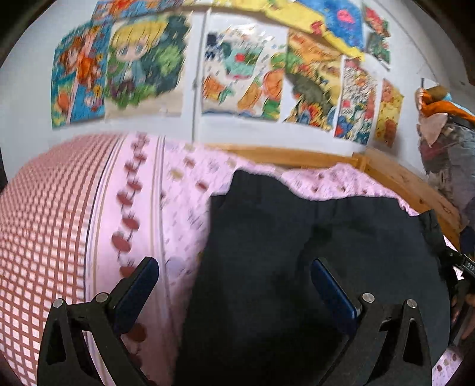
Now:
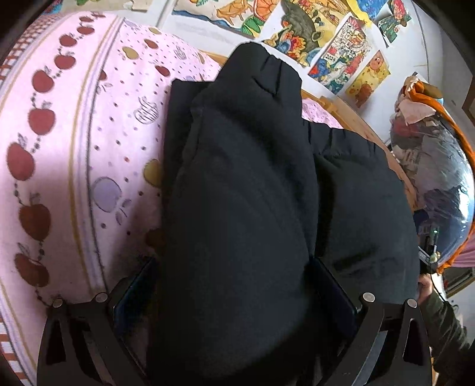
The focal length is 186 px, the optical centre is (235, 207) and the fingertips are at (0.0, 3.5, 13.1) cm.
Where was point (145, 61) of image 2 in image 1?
[188, 179]
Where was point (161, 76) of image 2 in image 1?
[202, 190]
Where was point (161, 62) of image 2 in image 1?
[200, 178]
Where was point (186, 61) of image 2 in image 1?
[219, 171]
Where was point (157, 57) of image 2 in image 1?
[196, 174]
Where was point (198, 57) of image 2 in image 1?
[229, 163]
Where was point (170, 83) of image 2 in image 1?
[209, 195]
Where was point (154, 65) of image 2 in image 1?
[195, 182]
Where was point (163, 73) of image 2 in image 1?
[203, 187]
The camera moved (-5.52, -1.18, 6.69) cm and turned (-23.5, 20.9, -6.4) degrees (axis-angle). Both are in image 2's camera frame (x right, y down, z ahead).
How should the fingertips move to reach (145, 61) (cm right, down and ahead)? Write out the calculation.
Same point in image 1: (188, 179)
Lens distortion: too large to triangulate
Estimated depth ≈ 11.3 cm
Right of the camera ≈ -8.1 cm
Down from the camera ≈ -13.3 cm
Offset = (right, down, depth) - fingertips = (-8.1, -13.3, 11.3) - (0.0, 3.5, 13.1) = (-8.1, -16.8, -1.8) cm
Between the fingers? no
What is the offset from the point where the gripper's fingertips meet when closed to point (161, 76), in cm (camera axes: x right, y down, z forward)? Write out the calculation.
Same point in image 1: (202, 190)
Lens distortion: too large to triangulate
Estimated depth ≈ 12.8 cm
Right of the camera ≈ -6.7 cm
Down from the camera ≈ -12.0 cm
Offset = (right, down, depth) - fingertips = (-6.7, -12.0, 12.8) - (0.0, 3.5, 13.1) = (-6.7, -15.5, -0.3) cm
Between the fingers? no
